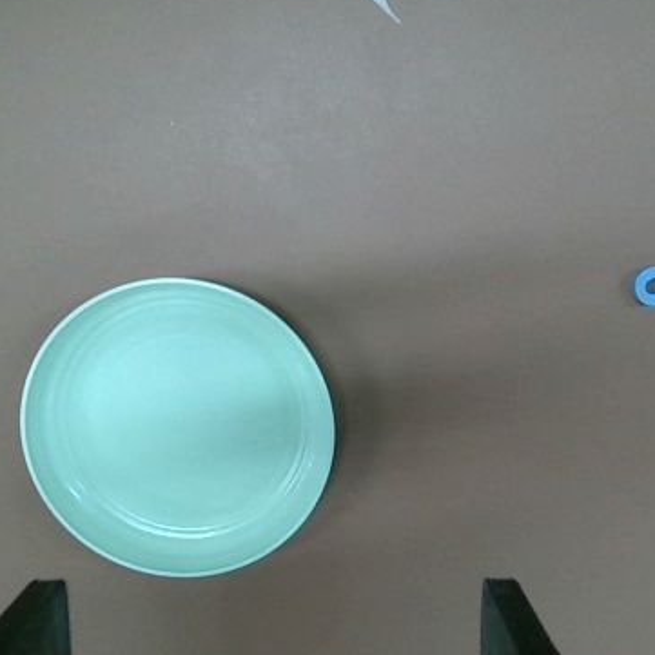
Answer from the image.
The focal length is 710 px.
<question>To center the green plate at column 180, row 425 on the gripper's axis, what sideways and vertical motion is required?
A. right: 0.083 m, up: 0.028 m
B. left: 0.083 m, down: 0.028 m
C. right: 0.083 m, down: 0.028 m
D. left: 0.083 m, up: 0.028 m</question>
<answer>B. left: 0.083 m, down: 0.028 m</answer>
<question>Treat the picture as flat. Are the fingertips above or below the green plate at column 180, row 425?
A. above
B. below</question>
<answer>B. below</answer>
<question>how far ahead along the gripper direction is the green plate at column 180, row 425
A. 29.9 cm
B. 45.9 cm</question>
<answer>A. 29.9 cm</answer>
